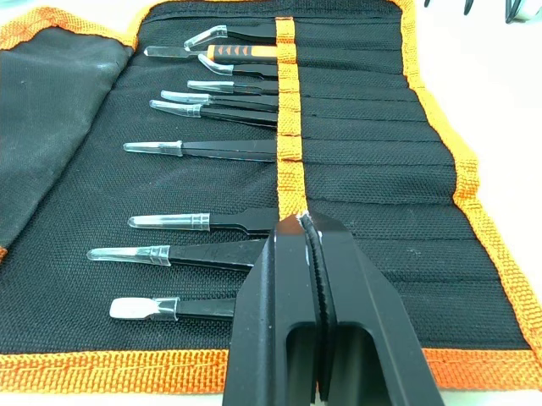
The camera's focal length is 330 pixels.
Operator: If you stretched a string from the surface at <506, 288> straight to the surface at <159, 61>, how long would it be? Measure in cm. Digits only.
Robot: 19.7
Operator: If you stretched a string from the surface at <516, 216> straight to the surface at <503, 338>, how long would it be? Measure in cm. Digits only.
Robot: 5.6
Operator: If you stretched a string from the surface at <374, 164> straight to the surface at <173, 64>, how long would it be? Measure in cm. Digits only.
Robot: 12.8
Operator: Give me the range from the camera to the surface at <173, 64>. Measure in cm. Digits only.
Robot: 18.8
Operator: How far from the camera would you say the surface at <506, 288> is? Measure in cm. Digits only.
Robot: 10.6
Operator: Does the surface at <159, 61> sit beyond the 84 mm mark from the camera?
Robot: Yep.
